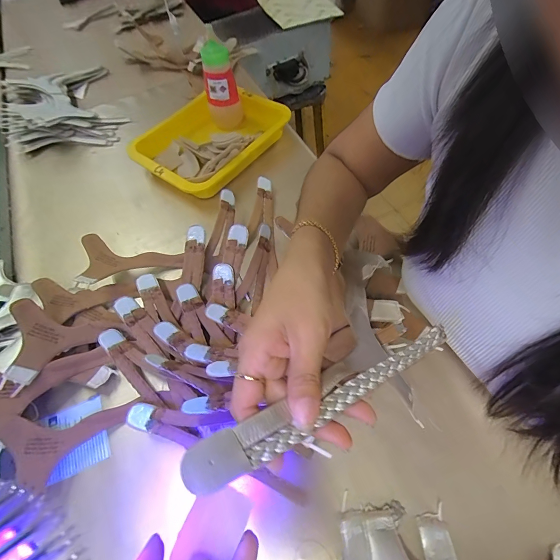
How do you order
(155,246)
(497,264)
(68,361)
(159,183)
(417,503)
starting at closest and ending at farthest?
(497,264), (417,503), (68,361), (155,246), (159,183)

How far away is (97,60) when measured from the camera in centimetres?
78.8

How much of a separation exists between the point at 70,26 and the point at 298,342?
4.103 ft

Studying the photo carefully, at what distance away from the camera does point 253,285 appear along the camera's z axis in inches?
17.25

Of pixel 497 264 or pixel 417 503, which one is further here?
pixel 417 503

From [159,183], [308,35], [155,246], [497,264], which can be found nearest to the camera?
[497,264]

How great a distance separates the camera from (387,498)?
0.320 metres

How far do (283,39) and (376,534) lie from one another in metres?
1.032

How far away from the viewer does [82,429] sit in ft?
1.155

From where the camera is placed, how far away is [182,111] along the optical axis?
60.9 centimetres

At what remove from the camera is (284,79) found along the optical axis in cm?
91.9

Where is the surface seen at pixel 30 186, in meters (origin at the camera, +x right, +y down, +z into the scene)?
(-0.437, -0.164, 0.565)

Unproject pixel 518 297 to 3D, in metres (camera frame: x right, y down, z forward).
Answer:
(0.159, 0.012, 0.215)

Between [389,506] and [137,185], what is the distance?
1.902ft

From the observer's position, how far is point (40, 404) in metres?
0.379

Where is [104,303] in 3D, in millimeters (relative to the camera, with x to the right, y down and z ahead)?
(-237, 32, 437)

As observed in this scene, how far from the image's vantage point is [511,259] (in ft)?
0.699

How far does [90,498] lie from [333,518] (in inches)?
9.81

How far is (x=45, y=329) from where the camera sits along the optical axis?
1.246 ft

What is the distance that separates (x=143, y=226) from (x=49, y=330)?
0.680ft

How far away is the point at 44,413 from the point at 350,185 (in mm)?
442

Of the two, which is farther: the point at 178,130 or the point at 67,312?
the point at 178,130

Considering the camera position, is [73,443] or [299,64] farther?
[299,64]
